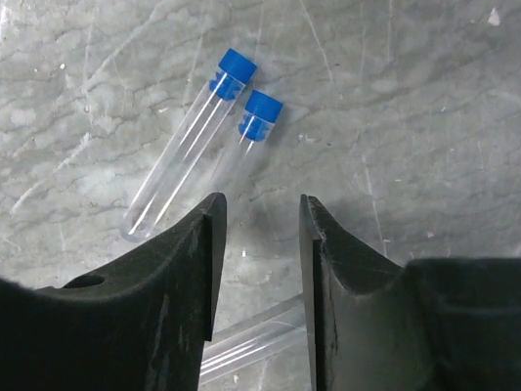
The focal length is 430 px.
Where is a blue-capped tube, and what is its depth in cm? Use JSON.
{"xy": [212, 103], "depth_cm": 16.5}
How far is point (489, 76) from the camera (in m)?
0.165
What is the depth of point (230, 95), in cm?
15.7
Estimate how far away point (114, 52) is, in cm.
16.2
